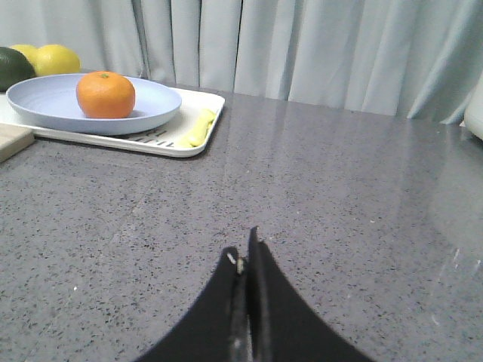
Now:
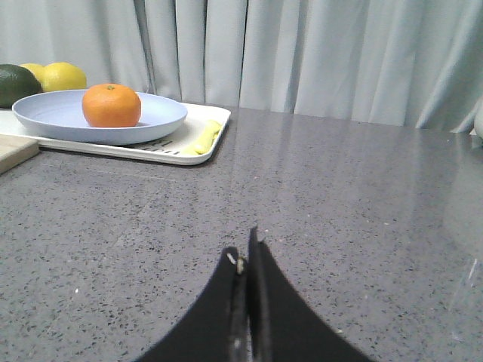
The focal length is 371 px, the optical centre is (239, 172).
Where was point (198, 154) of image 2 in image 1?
[192, 147]
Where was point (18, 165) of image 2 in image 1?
[13, 155]
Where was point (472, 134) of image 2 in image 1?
[461, 126]
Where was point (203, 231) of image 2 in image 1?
[196, 228]
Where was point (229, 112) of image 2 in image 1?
[223, 100]
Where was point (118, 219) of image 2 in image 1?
[114, 214]
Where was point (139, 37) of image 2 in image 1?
[134, 18]
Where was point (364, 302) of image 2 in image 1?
[347, 302]
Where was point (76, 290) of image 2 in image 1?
[74, 288]
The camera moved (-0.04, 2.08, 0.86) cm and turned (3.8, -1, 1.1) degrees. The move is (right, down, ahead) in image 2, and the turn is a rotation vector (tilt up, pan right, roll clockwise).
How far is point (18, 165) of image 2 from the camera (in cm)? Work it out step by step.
Same point in image 1: (13, 155)
Lens distortion: small
With the camera's turn undone = (13, 155) rotated by (-3.8, 1, -1.1) degrees = (22, 184)
Disparity in y = 184 - 165 = 19 px
Pixels from centre = 184 - 172 = 12 px
Depth = (focal length · move down - pixels from centre · move ahead) / disparity = (371 · 2.08 - 12 · 0.86) / 19 = (771.68 - 10.32) / 19 = 761.36 / 19 = 40.1 cm
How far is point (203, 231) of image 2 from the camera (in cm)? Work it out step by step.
Same point in image 1: (196, 228)
Lens distortion: small
With the camera's turn undone = (196, 228) rotated by (-3.8, 1, -1.1) degrees = (203, 254)
Disparity in y = 254 - 231 = 23 px
Pixels from centre = 254 - 172 = 82 px
Depth = (focal length · move down - pixels from centre · move ahead) / disparity = (371 · 2.08 - 82 · 0.86) / 23 = (771.68 - 70.52) / 23 = 701.16 / 23 = 30.5 cm
